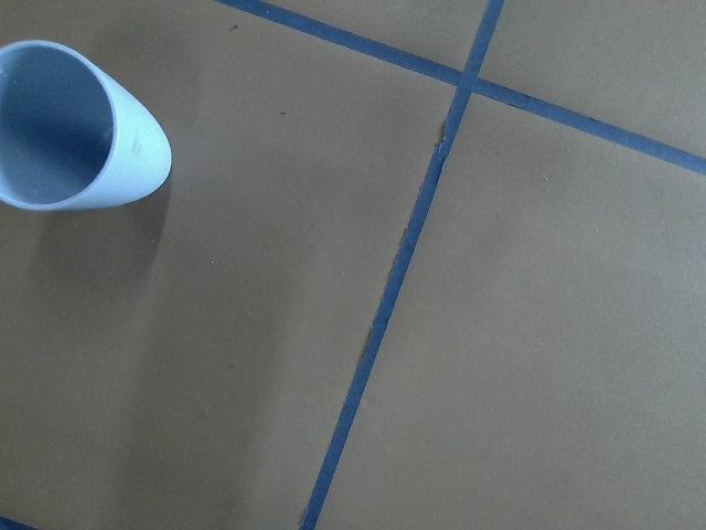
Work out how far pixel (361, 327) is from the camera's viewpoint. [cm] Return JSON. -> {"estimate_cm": 35}
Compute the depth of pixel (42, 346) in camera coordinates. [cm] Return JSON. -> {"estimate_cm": 35}
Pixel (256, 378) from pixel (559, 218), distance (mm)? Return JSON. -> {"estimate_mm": 235}
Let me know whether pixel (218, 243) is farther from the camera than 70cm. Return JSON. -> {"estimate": false}
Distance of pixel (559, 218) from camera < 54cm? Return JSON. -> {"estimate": true}
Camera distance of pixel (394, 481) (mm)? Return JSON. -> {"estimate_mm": 358}
